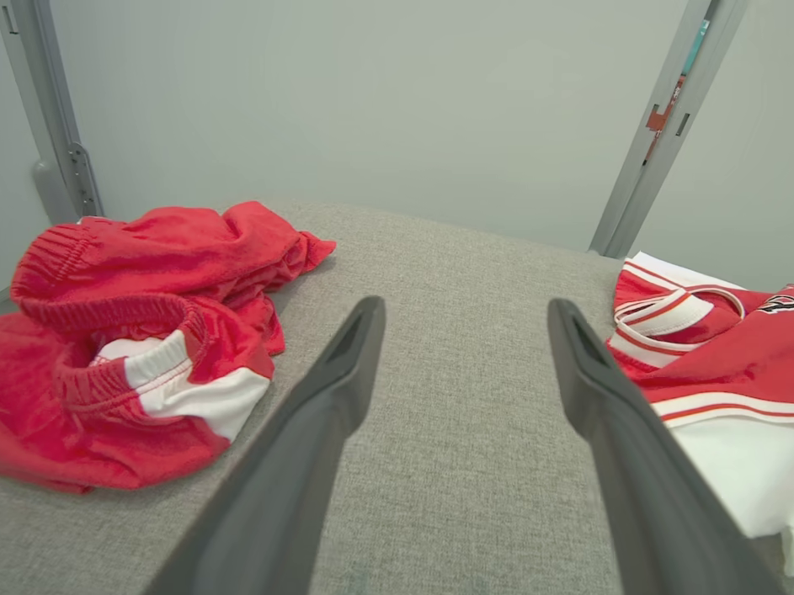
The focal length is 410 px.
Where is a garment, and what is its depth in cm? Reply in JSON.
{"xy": [102, 385], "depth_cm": 15.0}
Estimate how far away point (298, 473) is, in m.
0.07
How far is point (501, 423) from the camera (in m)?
0.23
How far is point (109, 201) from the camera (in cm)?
79.2
